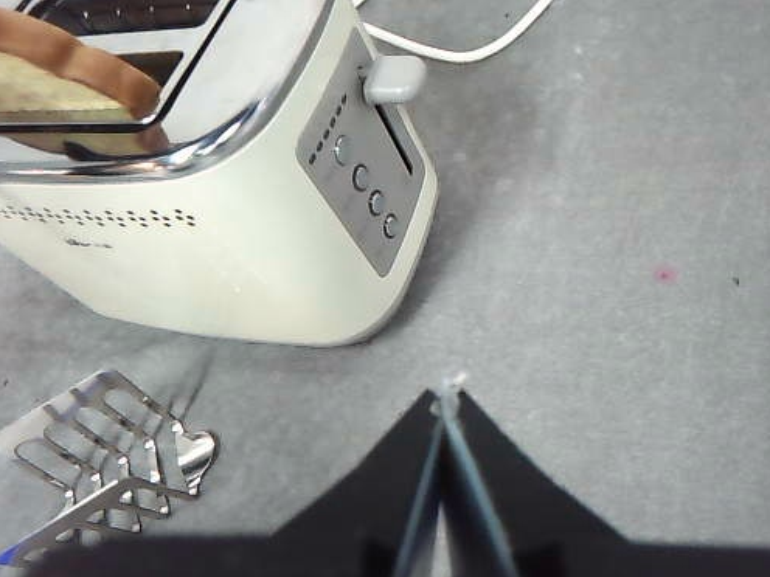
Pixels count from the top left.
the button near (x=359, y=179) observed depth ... 0.35 metres
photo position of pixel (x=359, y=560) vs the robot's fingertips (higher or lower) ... lower
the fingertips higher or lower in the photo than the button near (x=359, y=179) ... lower
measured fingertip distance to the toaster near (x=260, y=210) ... 0.21 metres
